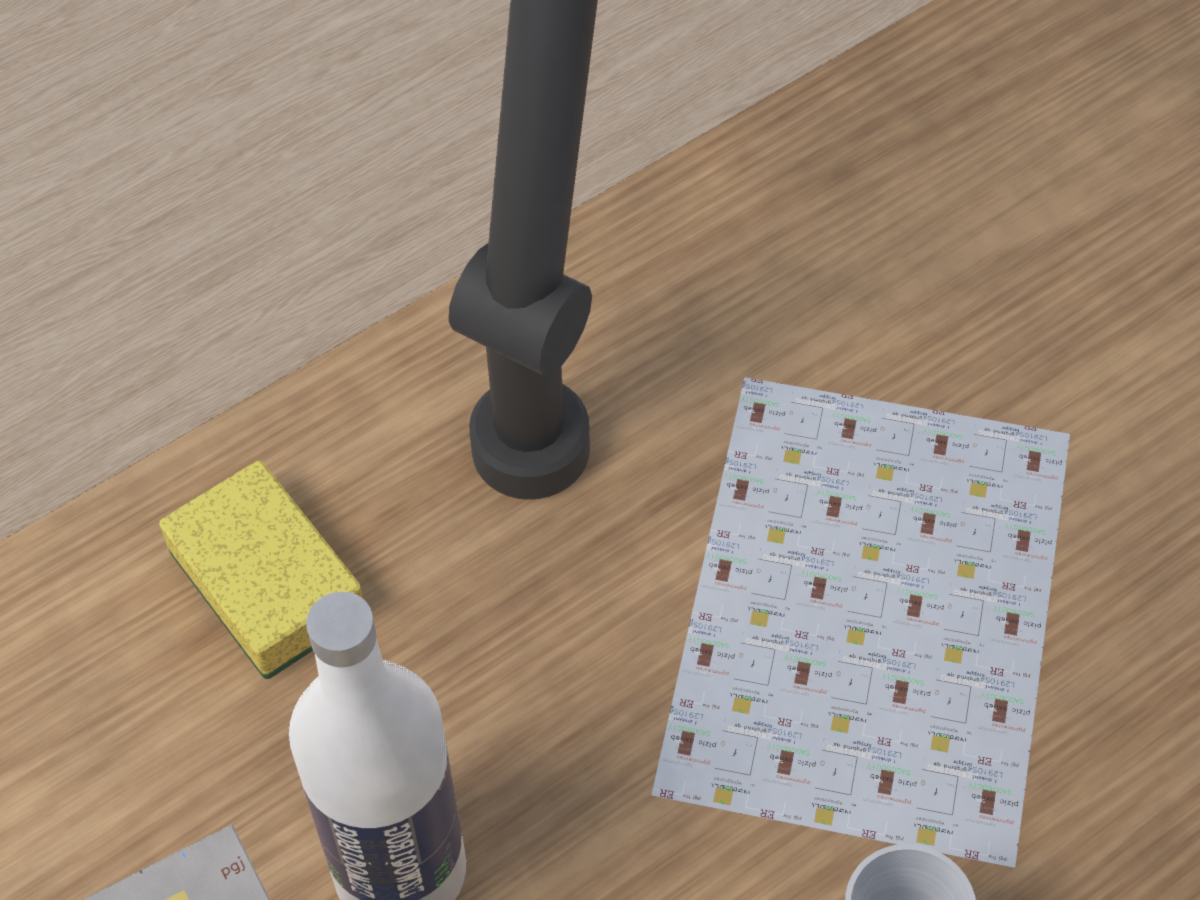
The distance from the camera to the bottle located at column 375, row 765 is 1.1 m.
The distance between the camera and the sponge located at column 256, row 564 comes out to 1.3 m.
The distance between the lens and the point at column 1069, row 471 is 1.4 m.
